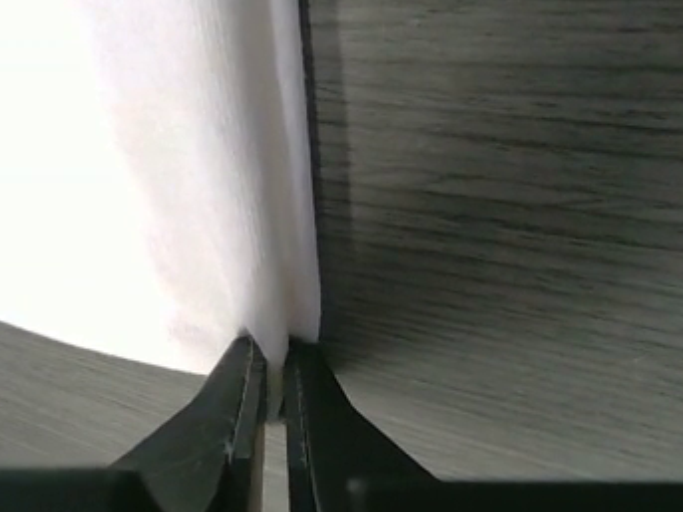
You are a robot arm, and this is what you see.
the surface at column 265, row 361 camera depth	137 mm
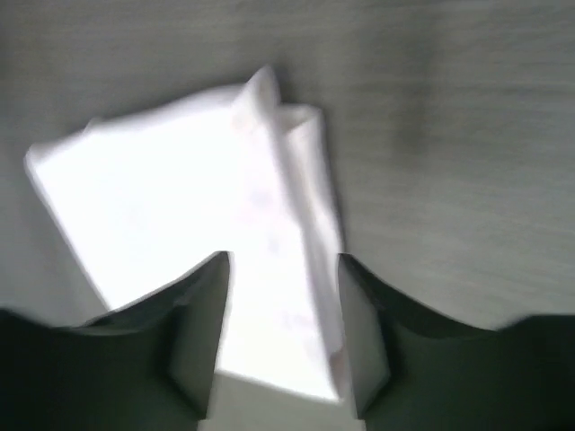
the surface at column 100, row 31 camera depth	256 mm
